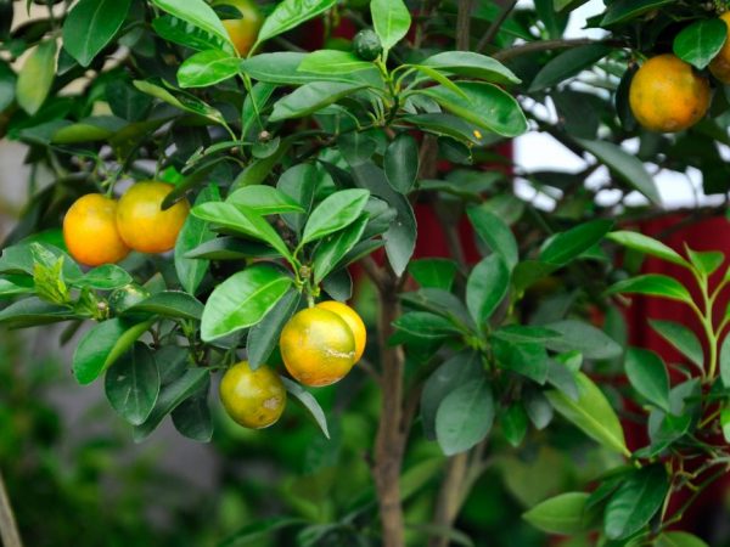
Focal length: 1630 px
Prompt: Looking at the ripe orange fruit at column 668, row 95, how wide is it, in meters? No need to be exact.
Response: roughly 0.04 m

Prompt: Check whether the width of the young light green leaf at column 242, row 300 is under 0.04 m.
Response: yes

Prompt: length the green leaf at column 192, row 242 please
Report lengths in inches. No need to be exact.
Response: roughly 2 in

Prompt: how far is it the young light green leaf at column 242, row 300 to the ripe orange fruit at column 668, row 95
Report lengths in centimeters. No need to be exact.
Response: roughly 26 cm

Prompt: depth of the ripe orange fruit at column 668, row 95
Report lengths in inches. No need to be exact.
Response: roughly 33 in

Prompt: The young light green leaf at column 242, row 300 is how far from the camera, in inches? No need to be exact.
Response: roughly 29 in

